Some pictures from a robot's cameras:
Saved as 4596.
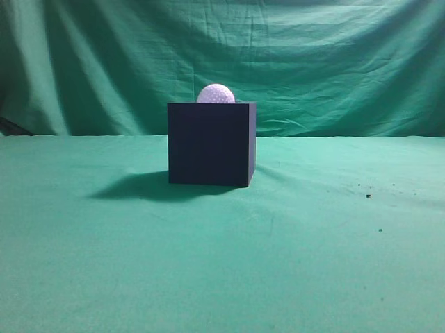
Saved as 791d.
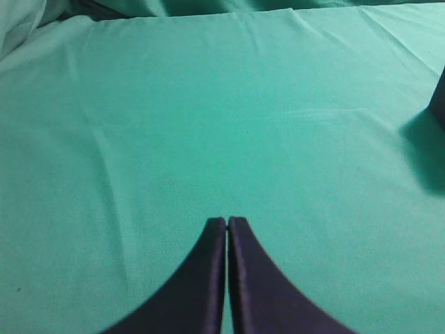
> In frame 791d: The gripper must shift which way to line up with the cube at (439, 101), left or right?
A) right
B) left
A) right
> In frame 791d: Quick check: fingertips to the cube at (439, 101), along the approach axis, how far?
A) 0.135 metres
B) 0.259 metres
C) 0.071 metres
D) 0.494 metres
B) 0.259 metres
